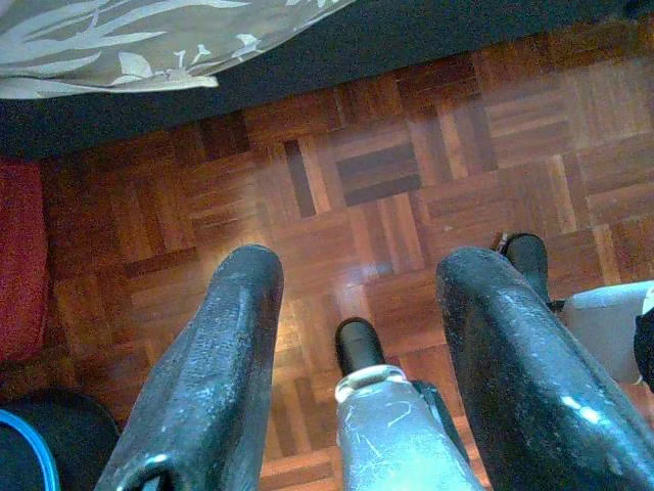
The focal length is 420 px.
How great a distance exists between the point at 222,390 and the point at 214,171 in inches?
26.27

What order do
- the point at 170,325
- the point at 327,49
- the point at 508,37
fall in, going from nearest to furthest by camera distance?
the point at 327,49 < the point at 508,37 < the point at 170,325

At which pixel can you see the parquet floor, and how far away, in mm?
(408,174), 678 mm

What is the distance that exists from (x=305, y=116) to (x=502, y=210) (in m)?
0.358

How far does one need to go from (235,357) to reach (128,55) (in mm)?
428

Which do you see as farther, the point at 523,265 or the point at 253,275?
the point at 523,265

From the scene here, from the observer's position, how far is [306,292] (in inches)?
26.98

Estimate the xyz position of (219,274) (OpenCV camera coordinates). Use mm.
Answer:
(-22, 6, 84)

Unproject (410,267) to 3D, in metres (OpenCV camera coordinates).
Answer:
(0.132, 0.037, 0.682)

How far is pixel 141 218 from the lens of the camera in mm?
689

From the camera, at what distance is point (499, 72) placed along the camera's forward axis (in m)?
0.667

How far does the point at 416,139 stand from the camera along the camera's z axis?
26.61 inches

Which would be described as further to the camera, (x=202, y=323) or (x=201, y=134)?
(x=201, y=134)

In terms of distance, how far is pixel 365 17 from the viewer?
0.446 m

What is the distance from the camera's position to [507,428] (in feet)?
0.221

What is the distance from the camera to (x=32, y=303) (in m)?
0.643

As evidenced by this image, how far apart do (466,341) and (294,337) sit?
2.041 feet

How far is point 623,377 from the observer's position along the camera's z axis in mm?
354
